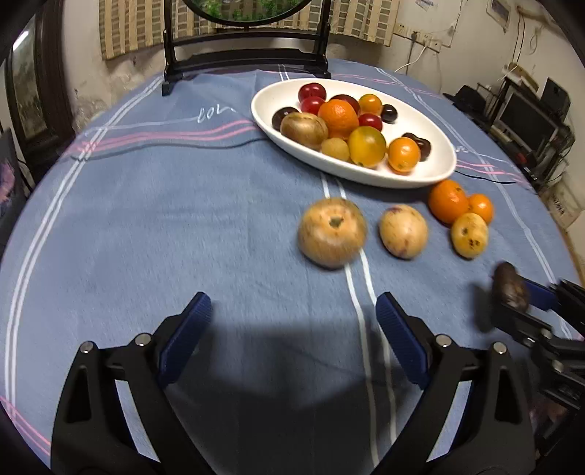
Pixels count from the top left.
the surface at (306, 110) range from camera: 10 inches
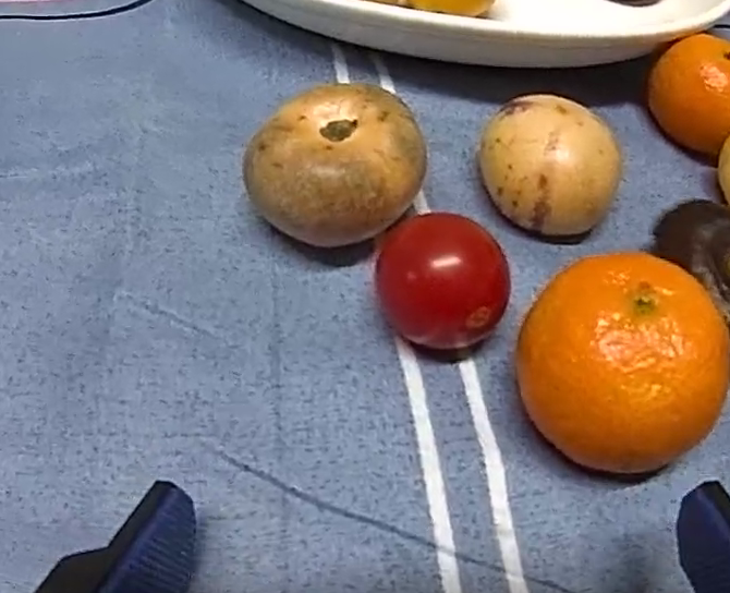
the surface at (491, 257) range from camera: 6 inches
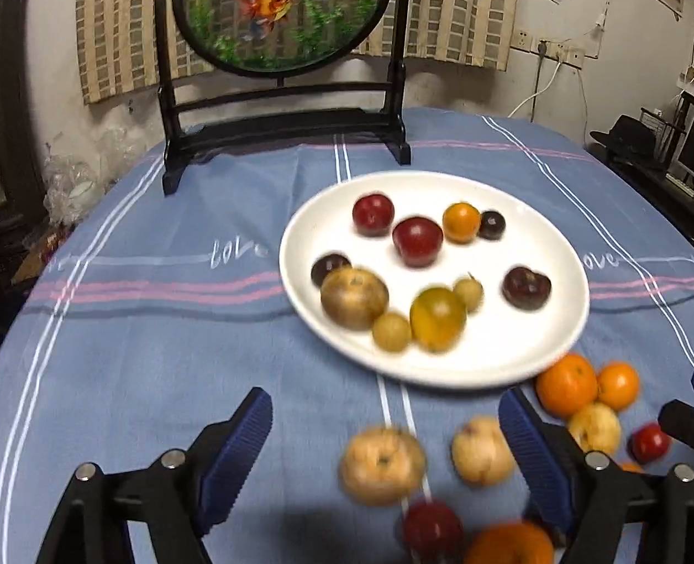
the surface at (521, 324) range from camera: 9 inches
